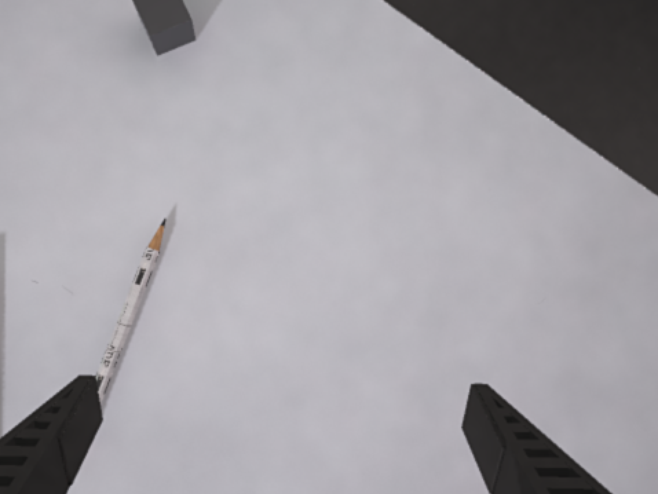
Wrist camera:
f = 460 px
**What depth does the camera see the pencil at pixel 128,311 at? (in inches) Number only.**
9.5

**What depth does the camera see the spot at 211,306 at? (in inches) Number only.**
10.1

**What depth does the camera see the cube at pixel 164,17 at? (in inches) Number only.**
9.1

